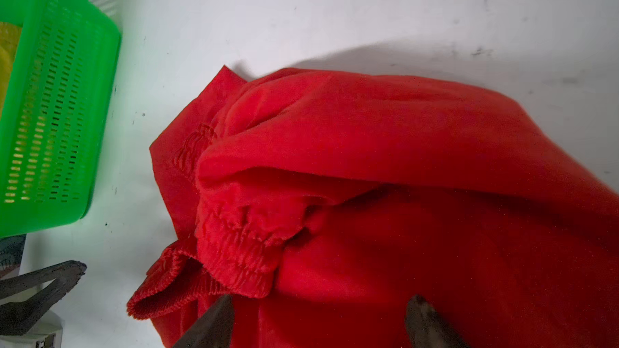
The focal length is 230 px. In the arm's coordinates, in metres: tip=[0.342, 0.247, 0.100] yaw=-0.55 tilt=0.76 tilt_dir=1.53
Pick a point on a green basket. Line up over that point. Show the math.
Green basket: pixel (56, 62)
Going straight down, the gripper lands at: (343, 286)
Gap right in the image ≈ -0.379 m
Gap up in the image ≈ 0.223 m
Image right, in the arm's axes = (cos(yaw), sin(yaw)) = (cos(-0.55), sin(-0.55)) = (0.853, -0.523)
Image up, in the arm's axes = (-sin(yaw), cos(yaw)) = (0.523, 0.853)
Move = gap right × image right + gap up × image up = -0.379 × (0.853, -0.523) + 0.223 × (0.523, 0.853) = (-0.207, 0.388) m
Goal = tip + move = (0.342, 0.247) + (-0.207, 0.388) = (0.135, 0.635) m
Distance to move = √((-0.207)² + 0.388²) = 0.440 m
Lined up to begin with (within 0.02 m)? 0.440 ≥ 0.02, so no
